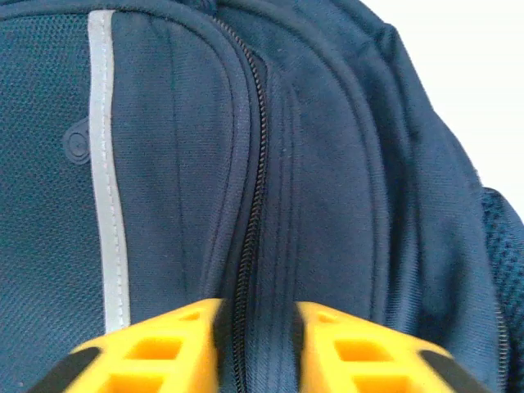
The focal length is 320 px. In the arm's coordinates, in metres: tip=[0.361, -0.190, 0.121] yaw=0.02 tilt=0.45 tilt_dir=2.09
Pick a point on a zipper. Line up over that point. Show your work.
Zipper: pixel (248, 255)
Going straight down, the gripper lands at: (271, 294)
Gap right in the image ≈ -0.009 m
Gap up in the image ≈ 0.013 m
Image right, in the arm's axes = (cos(yaw), sin(yaw)) = (cos(0.02), sin(0.02)) = (1.000, 0.020)
Image up, in the arm's axes = (-sin(yaw), cos(yaw)) = (-0.020, 1.000)
Move = gap right × image right + gap up × image up = -0.009 × (1.000, 0.020) + 0.013 × (-0.020, 1.000) = (-0.009, 0.013) m
Target = tip + move = (0.361, -0.190) + (-0.009, 0.013) = (0.352, -0.177) m
Length of the move = √((-0.009)² + 0.013²) = 0.016 m
Lined up before moving (within 0.02 m)? 0.016 < 0.02, so yes
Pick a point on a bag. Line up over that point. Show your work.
Bag: pixel (254, 153)
Going straight down, the gripper lands at: (271, 294)
Gap right in the image ≈ -0.007 m
Gap up in the image ≈ 0.049 m
Image right, in the arm's axes = (cos(yaw), sin(yaw)) = (cos(0.02), sin(0.02)) = (1.000, 0.020)
Image up, in the arm's axes = (-sin(yaw), cos(yaw)) = (-0.020, 1.000)
Move = gap right × image right + gap up × image up = -0.007 × (1.000, 0.020) + 0.049 × (-0.020, 1.000) = (-0.008, 0.049) m
Target = tip + move = (0.361, -0.190) + (-0.008, 0.049) = (0.353, -0.141) m
Length of the move = √((-0.008)² + 0.049²) = 0.050 m
Lined up before moving (within 0.02 m)? 0.050 ≥ 0.02, so no
